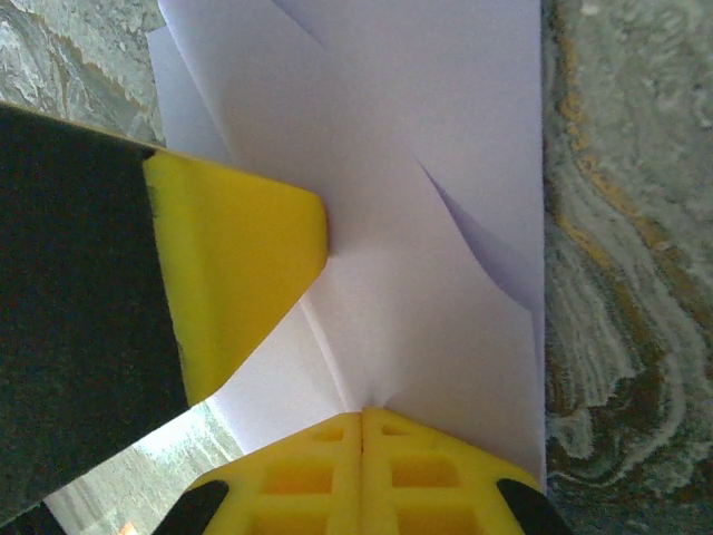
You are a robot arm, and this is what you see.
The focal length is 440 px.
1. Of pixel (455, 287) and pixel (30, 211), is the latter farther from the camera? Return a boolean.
False
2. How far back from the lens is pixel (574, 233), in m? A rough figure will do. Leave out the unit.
0.06
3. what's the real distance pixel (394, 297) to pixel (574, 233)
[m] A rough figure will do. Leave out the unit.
0.03
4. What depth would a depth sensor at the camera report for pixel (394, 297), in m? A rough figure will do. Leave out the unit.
0.08
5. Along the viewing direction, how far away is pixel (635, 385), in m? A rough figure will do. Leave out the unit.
0.06
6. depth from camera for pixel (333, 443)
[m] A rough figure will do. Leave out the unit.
0.08
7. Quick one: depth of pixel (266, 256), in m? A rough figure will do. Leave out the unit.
0.07
